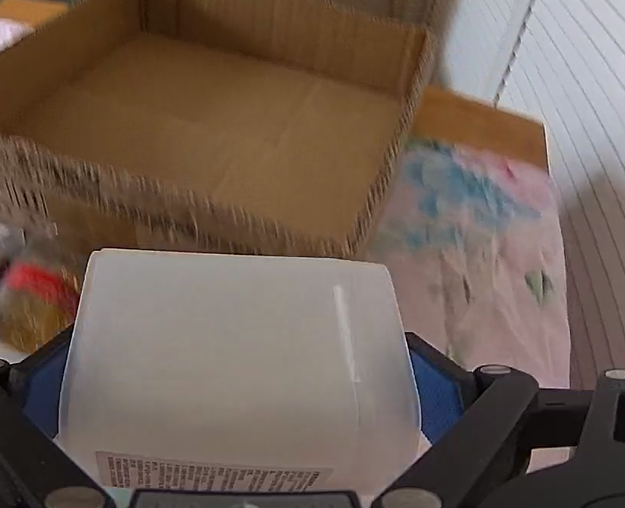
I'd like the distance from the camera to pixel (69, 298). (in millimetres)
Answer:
approximately 240 mm
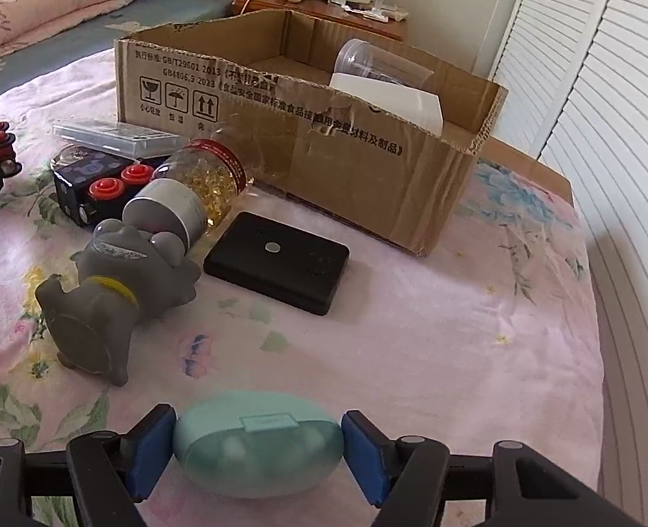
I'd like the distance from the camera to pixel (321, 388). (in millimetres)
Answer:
approximately 189 mm
